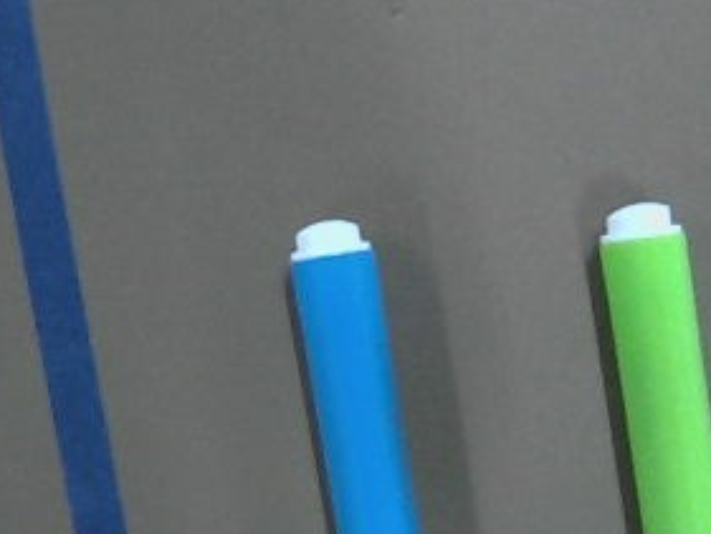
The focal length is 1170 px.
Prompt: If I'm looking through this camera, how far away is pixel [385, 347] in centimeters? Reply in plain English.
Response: 21.3 cm from the camera.

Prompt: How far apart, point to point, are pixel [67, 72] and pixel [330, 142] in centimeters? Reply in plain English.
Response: About 5.2 cm apart.

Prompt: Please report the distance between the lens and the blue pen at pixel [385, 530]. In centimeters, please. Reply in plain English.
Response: I'd say 20.9 cm.

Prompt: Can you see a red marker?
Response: no

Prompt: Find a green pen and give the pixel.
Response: [681, 507]

